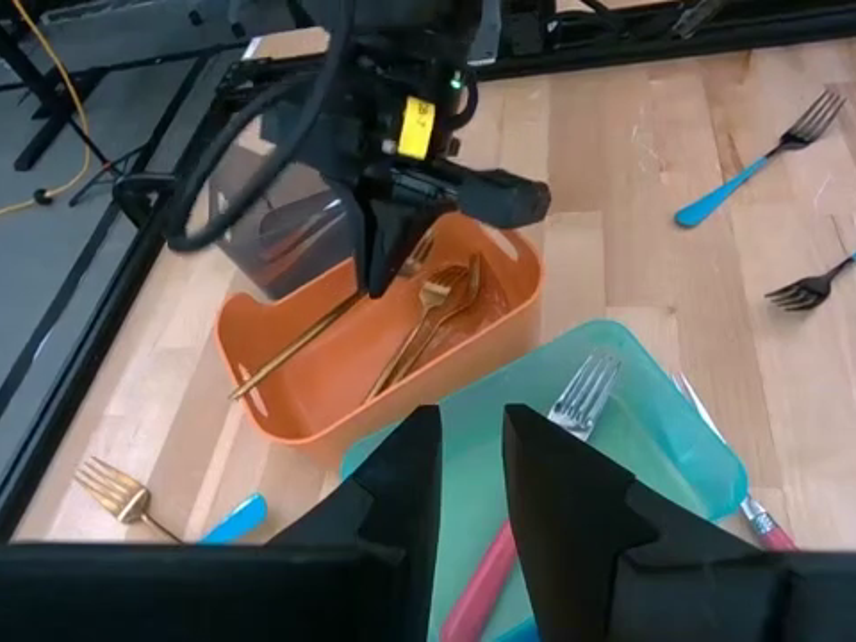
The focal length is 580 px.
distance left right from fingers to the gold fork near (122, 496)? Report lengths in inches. left by 8.9
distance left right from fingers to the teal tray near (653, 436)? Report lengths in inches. right by 5.3
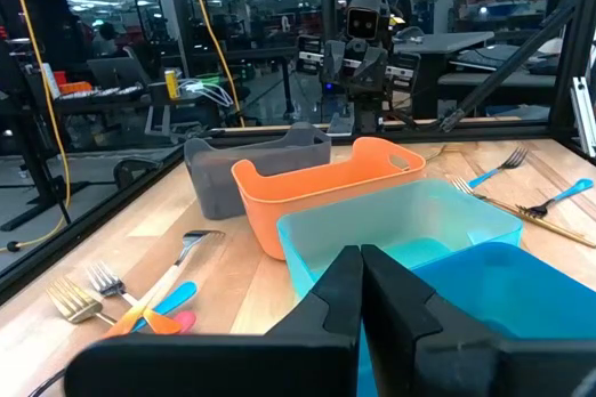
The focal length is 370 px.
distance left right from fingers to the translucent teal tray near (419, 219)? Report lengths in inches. right by 3.8
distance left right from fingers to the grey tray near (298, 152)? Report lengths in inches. left by 1.7
